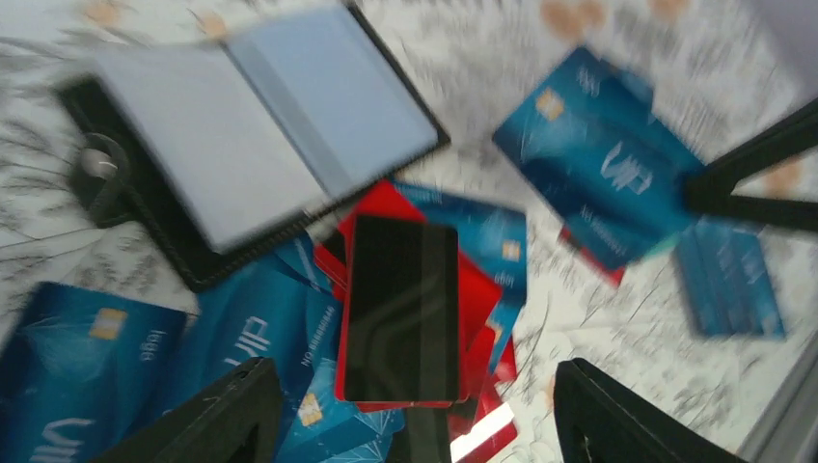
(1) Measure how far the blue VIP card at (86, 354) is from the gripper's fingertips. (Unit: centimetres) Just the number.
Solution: 13.7
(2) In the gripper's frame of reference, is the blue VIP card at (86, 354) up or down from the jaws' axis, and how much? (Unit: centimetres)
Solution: down 3.6
